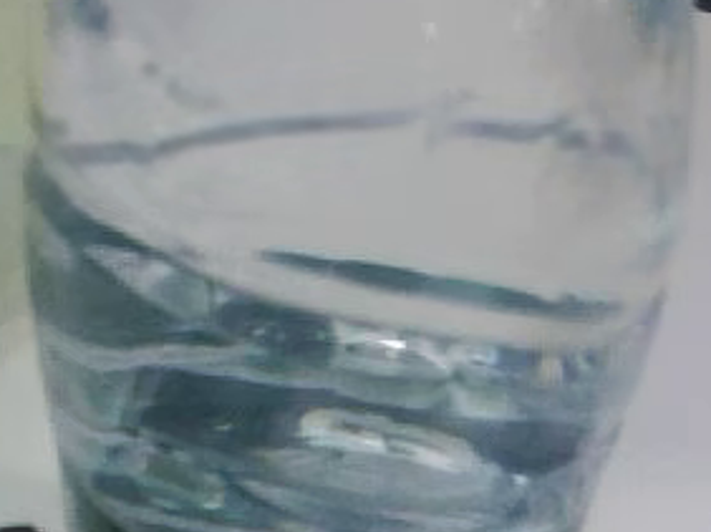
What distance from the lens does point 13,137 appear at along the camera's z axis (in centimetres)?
29.1

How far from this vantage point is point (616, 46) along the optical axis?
1.119 ft

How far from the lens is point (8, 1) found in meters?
0.315

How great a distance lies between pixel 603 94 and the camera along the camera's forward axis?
322 millimetres

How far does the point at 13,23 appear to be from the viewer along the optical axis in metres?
0.314

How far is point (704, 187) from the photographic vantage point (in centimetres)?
29.9

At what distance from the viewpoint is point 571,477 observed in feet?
0.730

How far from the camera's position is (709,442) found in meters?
0.234
